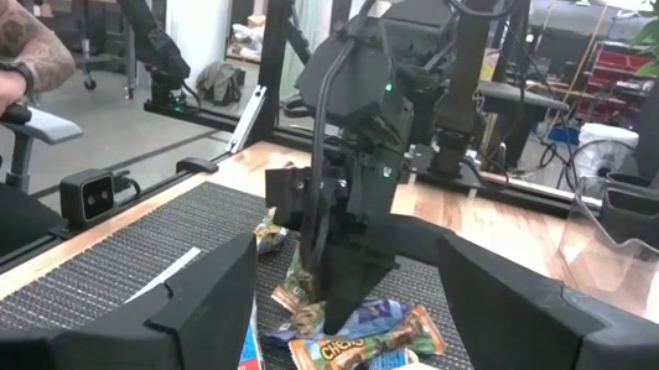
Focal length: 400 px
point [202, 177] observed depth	60 centimeters
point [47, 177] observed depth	222 centimeters
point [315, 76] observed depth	29 centimeters
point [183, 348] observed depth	6 centimeters
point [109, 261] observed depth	38 centimeters
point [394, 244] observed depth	28 centimeters
